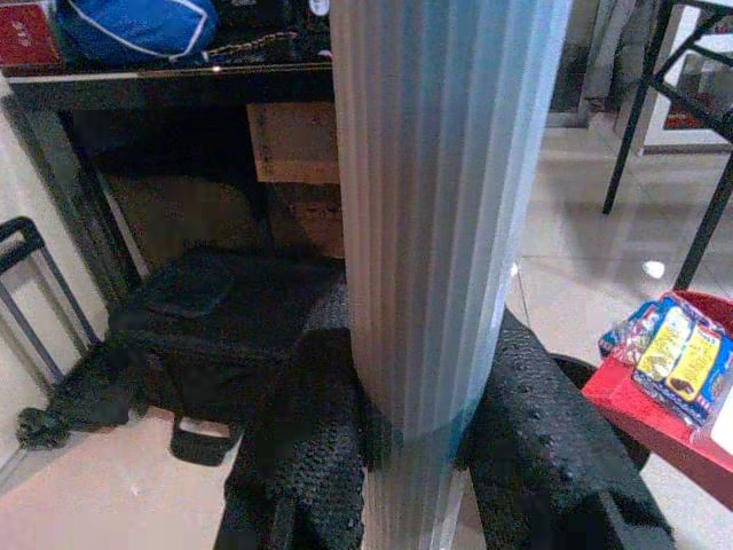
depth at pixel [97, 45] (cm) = 87.0
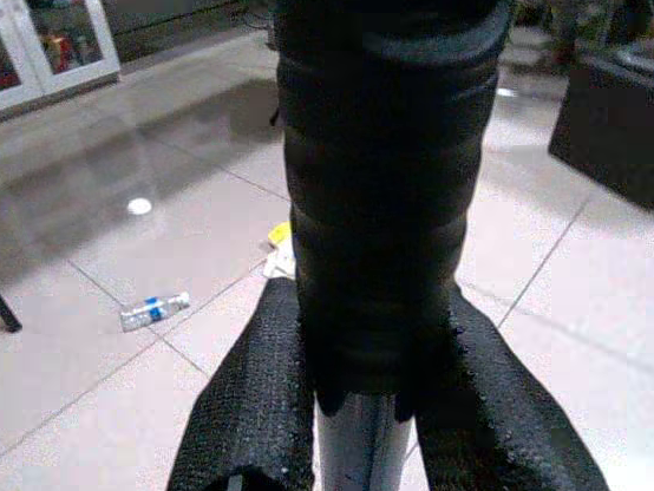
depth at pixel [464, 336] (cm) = 7.5
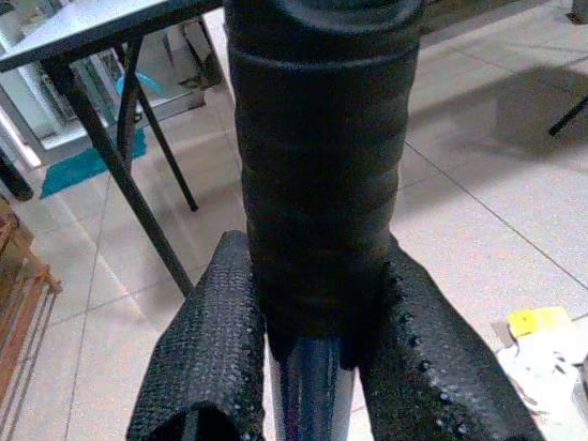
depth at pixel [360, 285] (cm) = 6.9
